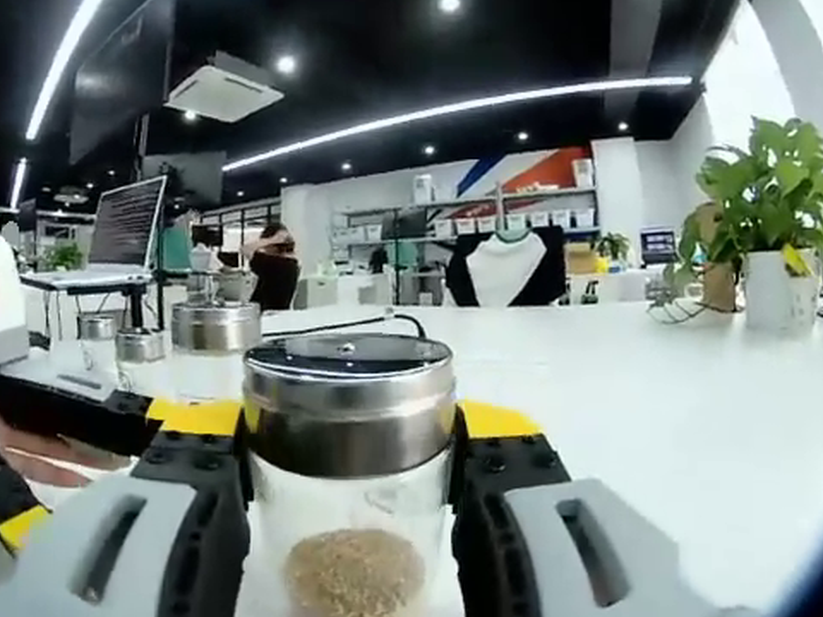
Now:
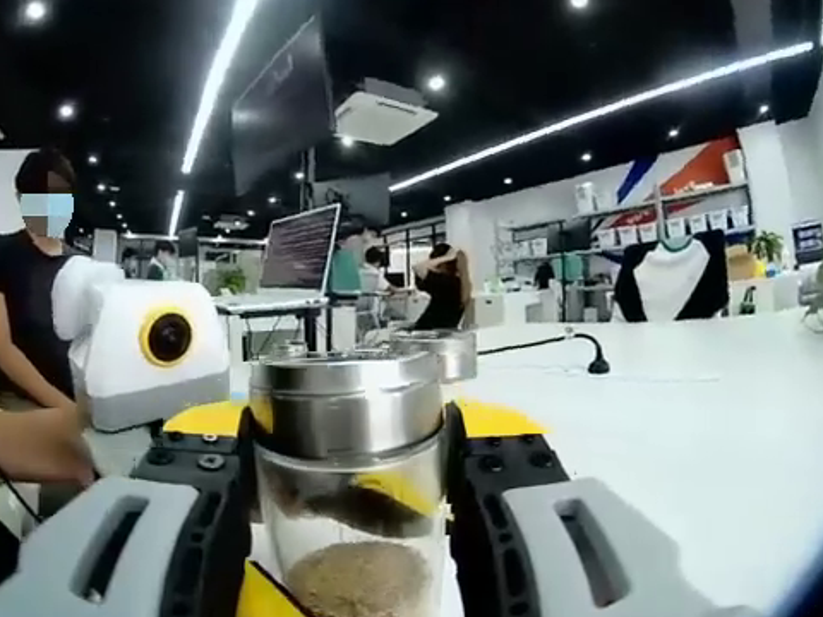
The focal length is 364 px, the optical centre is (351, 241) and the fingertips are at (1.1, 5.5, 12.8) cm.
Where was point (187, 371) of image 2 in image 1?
out of view
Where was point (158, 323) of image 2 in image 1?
out of view
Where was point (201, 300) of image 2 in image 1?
[4, 252]
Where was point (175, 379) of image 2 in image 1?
out of view
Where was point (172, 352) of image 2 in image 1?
out of view
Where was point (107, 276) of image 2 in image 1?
out of view
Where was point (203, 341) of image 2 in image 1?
[5, 293]
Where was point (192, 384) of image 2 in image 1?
out of view
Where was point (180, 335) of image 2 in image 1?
out of view
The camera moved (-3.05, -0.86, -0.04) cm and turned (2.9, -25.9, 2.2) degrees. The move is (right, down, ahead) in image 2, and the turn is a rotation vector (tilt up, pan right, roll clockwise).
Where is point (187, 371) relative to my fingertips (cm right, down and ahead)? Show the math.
In image 1: out of view, so can't triangulate
Estimated depth ≈ 14.1 cm
Right of the camera ≈ -7.2 cm
Down from the camera ≈ 5.7 cm
From the fingertips = (right, down, depth) - fingertips = (-7.2, 5.7, 14.1) - (1.1, 5.5, 12.8) = (-8.3, 0.2, 1.3) cm
Between the fingers? no
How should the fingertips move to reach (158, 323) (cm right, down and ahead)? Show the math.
In image 1: out of view, so can't triangulate
Estimated depth ≈ 13.3 cm
Right of the camera ≈ -8.0 cm
Down from the camera ≈ 3.4 cm
From the fingertips = (right, down, depth) - fingertips = (-8.0, 3.4, 13.3) - (1.1, 5.5, 12.8) = (-9.1, -2.1, 0.5) cm
Between the fingers? no
